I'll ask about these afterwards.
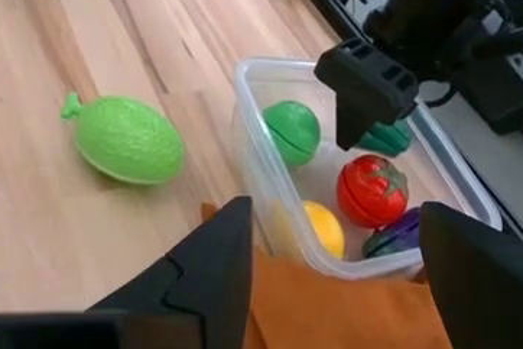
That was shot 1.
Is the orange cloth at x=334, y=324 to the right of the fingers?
yes
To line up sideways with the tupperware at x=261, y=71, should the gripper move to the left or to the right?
left
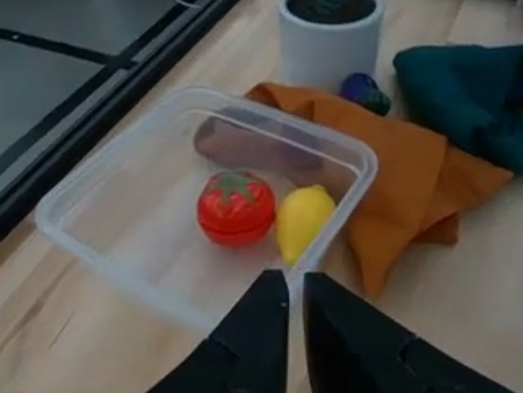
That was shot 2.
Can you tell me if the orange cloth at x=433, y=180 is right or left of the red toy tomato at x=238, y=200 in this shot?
right
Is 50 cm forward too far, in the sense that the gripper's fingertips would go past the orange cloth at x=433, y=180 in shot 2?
yes
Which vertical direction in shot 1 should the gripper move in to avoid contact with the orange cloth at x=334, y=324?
up
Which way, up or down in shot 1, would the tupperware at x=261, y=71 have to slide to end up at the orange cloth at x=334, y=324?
down
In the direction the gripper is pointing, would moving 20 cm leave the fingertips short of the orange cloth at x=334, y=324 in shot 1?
no
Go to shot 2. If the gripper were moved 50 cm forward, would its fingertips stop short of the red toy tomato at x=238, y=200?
no
